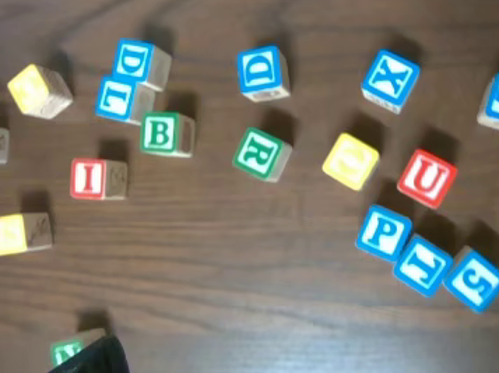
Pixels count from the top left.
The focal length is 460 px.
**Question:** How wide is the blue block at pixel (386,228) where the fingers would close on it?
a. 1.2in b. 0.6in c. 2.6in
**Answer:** a

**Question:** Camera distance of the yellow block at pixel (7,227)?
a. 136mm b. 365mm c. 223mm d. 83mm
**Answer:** b

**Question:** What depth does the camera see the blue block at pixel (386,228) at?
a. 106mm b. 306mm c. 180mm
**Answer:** b

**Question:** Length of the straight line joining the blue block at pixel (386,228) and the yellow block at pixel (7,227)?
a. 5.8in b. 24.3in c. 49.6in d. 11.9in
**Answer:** d

